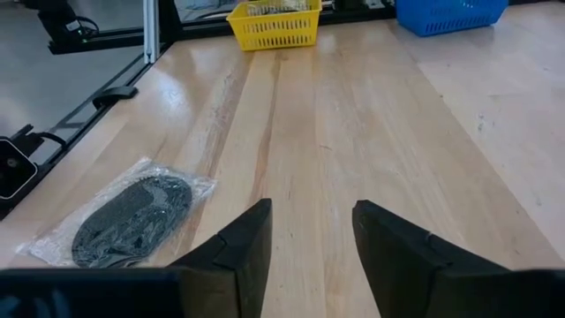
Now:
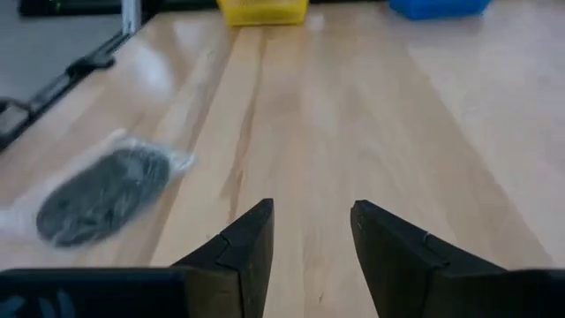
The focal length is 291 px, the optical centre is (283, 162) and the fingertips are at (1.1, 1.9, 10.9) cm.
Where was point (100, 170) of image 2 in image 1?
[128, 198]
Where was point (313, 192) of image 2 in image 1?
[331, 210]
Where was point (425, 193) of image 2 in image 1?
[441, 208]
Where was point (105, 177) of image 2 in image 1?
[133, 205]
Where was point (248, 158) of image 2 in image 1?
[267, 180]
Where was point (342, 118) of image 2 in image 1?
[357, 137]
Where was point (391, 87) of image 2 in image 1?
[404, 104]
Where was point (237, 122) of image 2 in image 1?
[254, 145]
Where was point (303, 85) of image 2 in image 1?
[317, 104]
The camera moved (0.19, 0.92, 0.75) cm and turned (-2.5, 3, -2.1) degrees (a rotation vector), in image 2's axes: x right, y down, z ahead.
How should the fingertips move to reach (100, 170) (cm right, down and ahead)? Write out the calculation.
Match in image 1: (128, 198)
Lens distortion: small, but there's too little parallax to triangulate reliably
Estimated depth: about 23.5 cm
Right of the camera = (x - centre x) * depth / focal length = (100 - 283) * 23.5 / 291 = -14.8 cm
Down from the camera = (y - centre y) * depth / focal length = (170 - 162) * 23.5 / 291 = 0.6 cm
Offset = (right, down, depth) - fingertips = (-14.8, 0.6, 23.5) - (1.1, 1.9, 10.9) = (-15.9, -1.3, 12.6) cm
Would the fingertips close on that exact spot? no
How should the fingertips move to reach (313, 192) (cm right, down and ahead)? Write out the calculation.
Match in image 1: (331, 210)
Lens distortion: small
Without the rotation = (331, 210) rotated by (2.5, -3, 2.1) degrees = (314, 198)
Parallax in y = 198 - 192 = 6 px, too small to triangulate
Estimated depth: about 21.3 cm
Right of the camera = (x - centre x) * depth / focal length = (313 - 283) * 21.3 / 291 = 2.2 cm
Down from the camera = (y - centre y) * depth / focal length = (192 - 162) * 21.3 / 291 = 2.2 cm
Offset = (right, down, depth) - fingertips = (2.2, 2.2, 21.3) - (1.1, 1.9, 10.9) = (1.1, 0.3, 10.4) cm
Would the fingertips close on that exact spot? no
